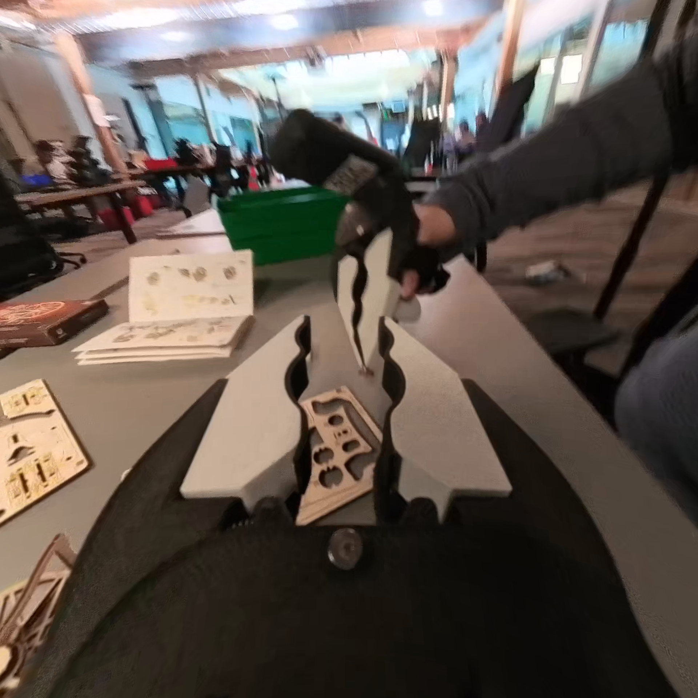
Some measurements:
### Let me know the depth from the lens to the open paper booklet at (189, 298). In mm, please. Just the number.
380

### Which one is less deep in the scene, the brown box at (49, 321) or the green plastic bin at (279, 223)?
brown box

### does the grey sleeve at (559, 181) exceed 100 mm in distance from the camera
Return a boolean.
true

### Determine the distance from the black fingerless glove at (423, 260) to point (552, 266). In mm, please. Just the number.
2348

